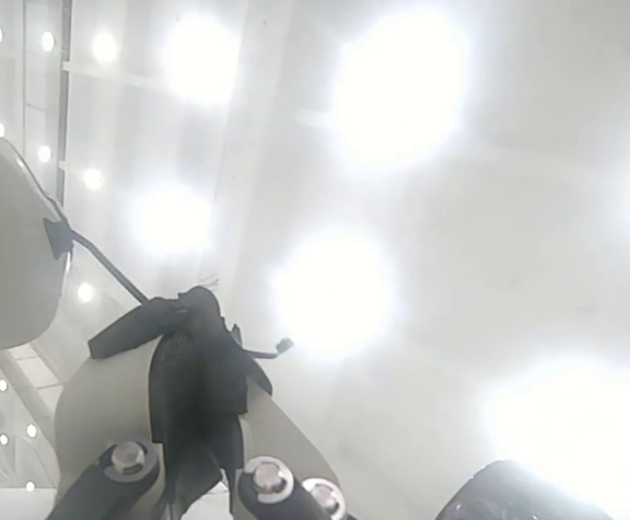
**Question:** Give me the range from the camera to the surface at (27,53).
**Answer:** roughly 19.3 ft

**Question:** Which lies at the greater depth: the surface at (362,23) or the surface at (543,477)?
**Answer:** the surface at (362,23)

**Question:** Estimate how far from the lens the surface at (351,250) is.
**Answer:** roughly 14.0 ft

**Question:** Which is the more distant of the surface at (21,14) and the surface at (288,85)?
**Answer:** the surface at (21,14)

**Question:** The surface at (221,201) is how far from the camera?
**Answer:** roughly 16.6 ft

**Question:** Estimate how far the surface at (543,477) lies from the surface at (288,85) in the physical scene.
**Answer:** roughly 14.0 ft

